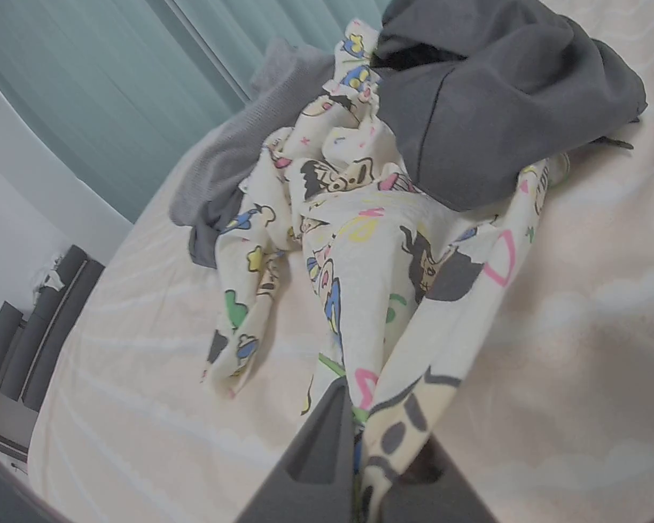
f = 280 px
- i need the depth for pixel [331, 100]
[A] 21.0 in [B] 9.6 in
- [B]
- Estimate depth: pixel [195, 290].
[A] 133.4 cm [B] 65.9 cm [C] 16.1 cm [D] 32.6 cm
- [D]
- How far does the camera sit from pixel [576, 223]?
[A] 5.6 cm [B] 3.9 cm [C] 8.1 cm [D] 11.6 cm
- [D]
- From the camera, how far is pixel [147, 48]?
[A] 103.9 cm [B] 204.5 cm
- [A]
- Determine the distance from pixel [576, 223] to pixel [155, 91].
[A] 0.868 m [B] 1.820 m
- [B]
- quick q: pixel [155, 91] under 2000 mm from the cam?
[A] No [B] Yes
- [B]
